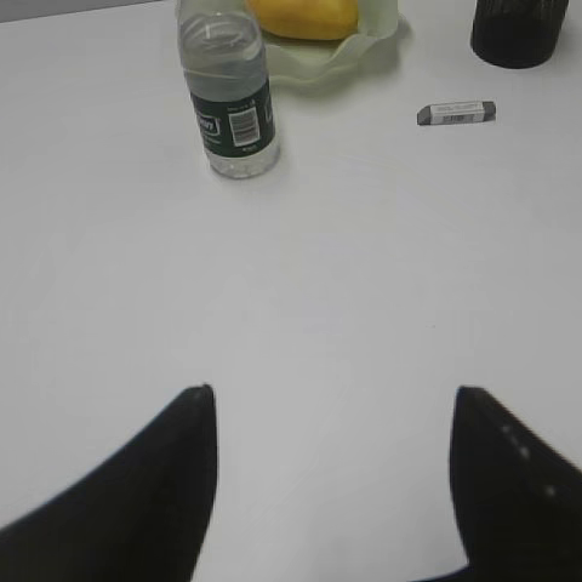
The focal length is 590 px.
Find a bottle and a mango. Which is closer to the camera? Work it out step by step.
Bottle: pixel (220, 39), depth ≈ 40.2 cm
Mango: pixel (292, 18), depth ≈ 55.7 cm
Comparison: 40.2 < 55.7
Closer to the camera: bottle
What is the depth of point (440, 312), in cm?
40.1
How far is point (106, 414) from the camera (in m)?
0.368
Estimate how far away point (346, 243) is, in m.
0.440
